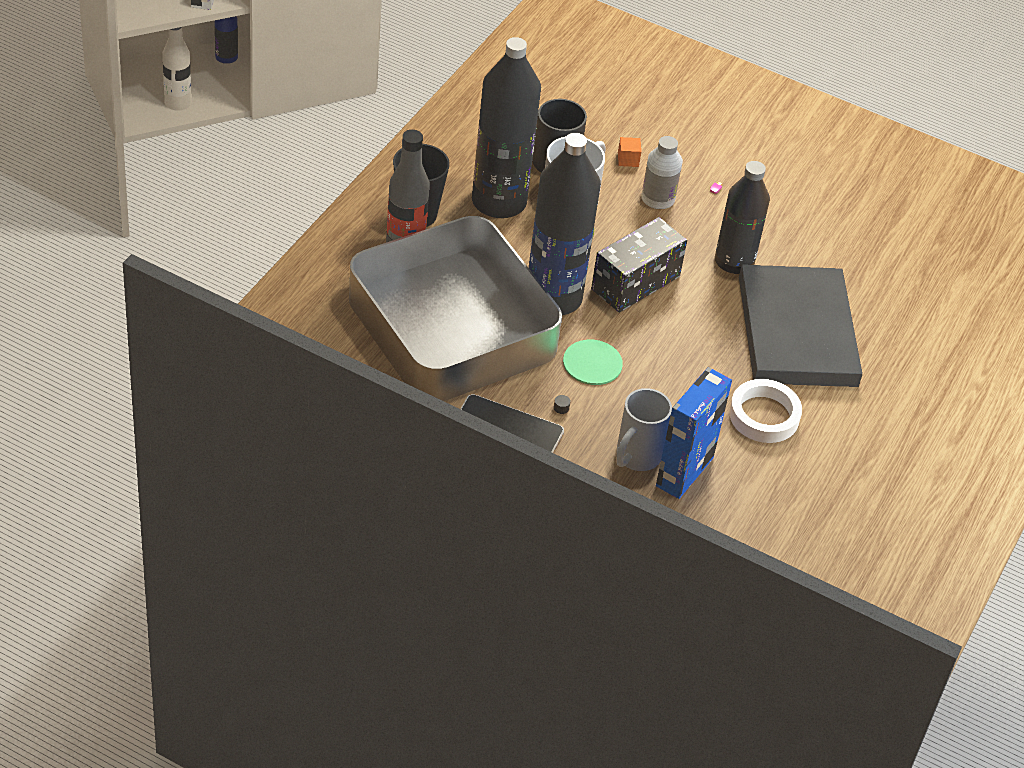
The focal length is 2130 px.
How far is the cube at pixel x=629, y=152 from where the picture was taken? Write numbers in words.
three hundred forty-three centimetres
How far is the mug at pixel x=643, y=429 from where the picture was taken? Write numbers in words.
two hundred ninety-five centimetres
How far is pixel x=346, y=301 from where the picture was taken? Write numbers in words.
three hundred nineteen centimetres
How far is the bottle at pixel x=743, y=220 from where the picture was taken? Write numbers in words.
three hundred twenty-two centimetres
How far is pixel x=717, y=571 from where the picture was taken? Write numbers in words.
two hundred sixty centimetres
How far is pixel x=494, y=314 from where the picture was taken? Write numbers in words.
three hundred nineteen centimetres
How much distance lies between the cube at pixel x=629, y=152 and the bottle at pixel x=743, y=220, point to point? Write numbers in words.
twenty-nine centimetres
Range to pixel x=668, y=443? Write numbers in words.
two hundred ninety-three centimetres
